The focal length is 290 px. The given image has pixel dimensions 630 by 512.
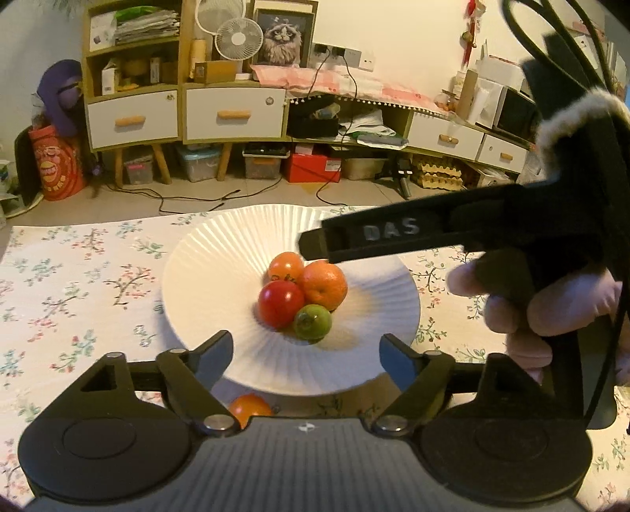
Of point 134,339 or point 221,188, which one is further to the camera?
point 221,188

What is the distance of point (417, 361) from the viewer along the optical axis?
0.097 metres

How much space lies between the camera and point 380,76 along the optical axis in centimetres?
115.9

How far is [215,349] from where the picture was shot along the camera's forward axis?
0.374 feet

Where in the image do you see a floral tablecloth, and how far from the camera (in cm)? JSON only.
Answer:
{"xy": [79, 284], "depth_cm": 23.6}

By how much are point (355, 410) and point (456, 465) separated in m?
0.161

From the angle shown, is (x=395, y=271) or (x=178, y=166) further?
(x=178, y=166)

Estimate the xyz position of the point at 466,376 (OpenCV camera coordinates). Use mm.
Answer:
(52, 34, 80)

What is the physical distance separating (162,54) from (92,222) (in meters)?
0.685

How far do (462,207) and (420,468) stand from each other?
82 mm

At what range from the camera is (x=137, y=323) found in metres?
0.220

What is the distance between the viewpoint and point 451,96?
118.5 centimetres

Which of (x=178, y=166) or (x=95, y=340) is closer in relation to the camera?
(x=95, y=340)

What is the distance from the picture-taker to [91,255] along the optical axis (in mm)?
268

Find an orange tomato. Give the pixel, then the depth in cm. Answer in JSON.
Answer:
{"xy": [285, 266], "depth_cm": 25.2}

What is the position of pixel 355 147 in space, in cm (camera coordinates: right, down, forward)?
(20.9, -51.5, 115.2)

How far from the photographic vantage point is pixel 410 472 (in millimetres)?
44

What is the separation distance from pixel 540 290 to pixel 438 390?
6.4cm

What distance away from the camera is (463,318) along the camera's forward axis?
0.270 m

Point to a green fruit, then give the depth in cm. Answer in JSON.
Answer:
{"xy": [312, 322], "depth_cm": 21.0}

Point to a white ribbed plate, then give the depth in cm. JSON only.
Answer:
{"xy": [221, 275], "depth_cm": 24.9}

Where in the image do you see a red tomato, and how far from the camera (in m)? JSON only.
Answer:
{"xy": [280, 303], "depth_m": 0.220}
